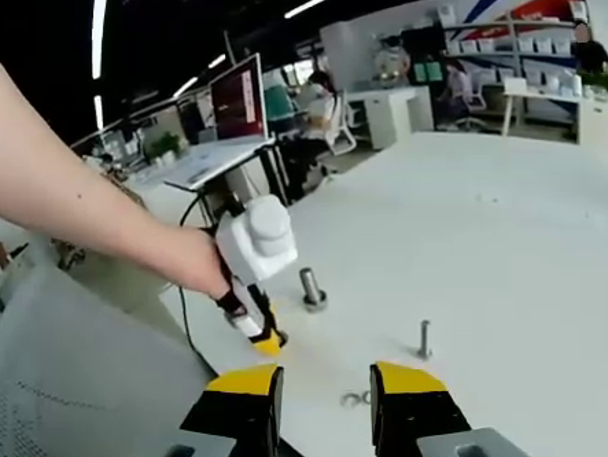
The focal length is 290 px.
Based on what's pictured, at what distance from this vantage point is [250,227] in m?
0.264

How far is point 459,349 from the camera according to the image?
277mm

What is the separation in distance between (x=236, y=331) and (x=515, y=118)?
5.220 m

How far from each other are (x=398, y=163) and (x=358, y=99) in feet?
10.462

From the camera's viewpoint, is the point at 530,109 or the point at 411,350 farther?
the point at 530,109

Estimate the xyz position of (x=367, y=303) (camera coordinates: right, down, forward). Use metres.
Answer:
(0.088, 0.106, 0.392)

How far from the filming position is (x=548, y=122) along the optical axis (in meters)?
3.231

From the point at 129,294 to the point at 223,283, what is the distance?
97.06 inches

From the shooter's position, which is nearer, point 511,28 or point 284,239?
point 284,239

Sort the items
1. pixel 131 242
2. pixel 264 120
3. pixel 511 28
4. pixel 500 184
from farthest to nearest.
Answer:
pixel 511 28, pixel 264 120, pixel 500 184, pixel 131 242

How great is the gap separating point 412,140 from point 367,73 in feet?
16.128

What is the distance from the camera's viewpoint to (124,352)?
26.6 cm

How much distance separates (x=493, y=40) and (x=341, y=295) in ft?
18.510

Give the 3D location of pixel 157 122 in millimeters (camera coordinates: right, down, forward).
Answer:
(-2579, -1864, 4400)

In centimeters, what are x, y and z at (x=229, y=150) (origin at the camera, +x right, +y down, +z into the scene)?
(-22.4, -23.7, 84.0)

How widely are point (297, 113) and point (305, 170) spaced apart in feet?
2.177

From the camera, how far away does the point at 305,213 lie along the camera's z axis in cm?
71.5

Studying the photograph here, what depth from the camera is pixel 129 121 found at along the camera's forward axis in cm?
429.7

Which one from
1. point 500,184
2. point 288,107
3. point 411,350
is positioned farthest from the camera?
point 288,107

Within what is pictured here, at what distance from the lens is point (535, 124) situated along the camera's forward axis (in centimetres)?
342.8

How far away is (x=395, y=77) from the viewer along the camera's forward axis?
13.818 ft

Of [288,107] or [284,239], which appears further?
[288,107]

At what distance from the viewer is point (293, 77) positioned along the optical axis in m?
4.951
